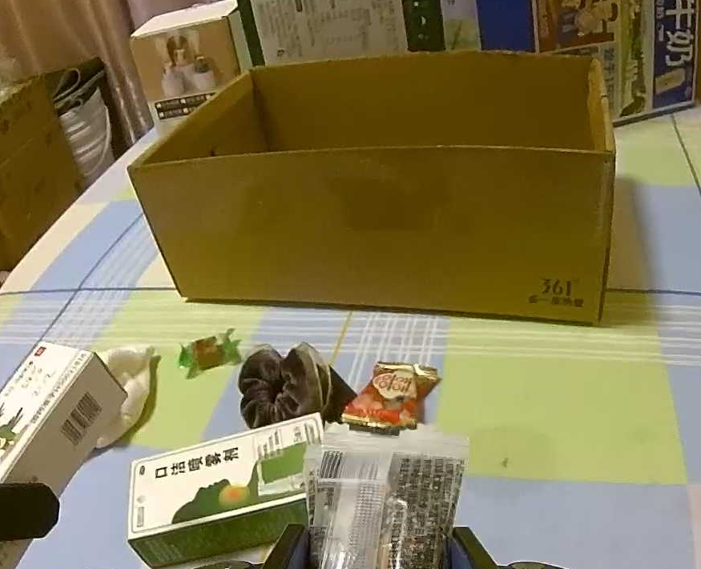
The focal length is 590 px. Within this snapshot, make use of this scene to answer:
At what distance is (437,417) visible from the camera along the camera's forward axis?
35.2cm

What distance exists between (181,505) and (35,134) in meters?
1.379

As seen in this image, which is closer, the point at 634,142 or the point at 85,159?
the point at 634,142

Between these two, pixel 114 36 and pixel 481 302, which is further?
pixel 114 36

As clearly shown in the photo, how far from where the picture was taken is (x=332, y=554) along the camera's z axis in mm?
126

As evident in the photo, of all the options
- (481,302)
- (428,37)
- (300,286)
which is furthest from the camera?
(428,37)

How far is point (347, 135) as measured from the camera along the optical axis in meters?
0.597

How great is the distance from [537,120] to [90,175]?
1.463 metres

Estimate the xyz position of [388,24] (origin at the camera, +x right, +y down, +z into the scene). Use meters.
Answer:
(0.035, -0.261, 0.557)

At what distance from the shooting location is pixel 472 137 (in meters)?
0.556

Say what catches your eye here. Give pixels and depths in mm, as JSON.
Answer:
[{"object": "green-and-white box", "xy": [227, 500], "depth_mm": 288}, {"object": "green-wrapped candy", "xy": [207, 352], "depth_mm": 422}, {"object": "red snack packet", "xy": [392, 396], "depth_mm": 344}, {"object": "dark scrunchie", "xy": [284, 388], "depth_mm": 350}]

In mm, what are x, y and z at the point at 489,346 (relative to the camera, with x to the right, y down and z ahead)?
(93, 41, 393)

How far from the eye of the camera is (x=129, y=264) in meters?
0.576

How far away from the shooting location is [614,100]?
0.626m

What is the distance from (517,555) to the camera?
26.6 centimetres

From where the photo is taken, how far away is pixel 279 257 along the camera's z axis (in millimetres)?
439

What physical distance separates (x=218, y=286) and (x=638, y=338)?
32.1 cm

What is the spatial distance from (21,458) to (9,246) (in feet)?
4.151
